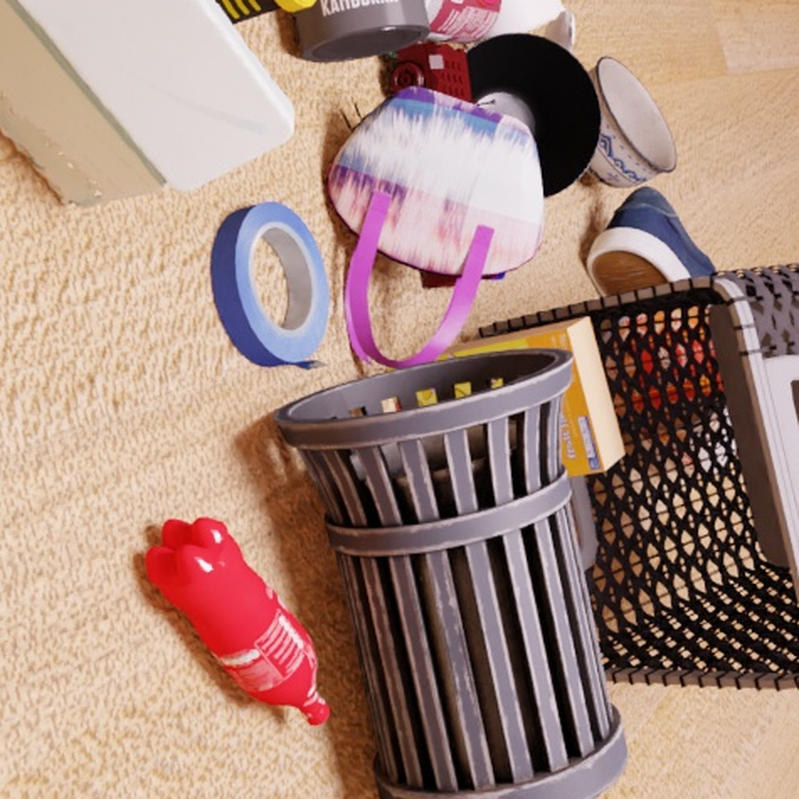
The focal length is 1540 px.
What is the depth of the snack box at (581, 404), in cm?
96.4
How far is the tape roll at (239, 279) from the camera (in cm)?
86.4
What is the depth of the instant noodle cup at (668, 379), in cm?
129.7
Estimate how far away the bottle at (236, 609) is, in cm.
75.5
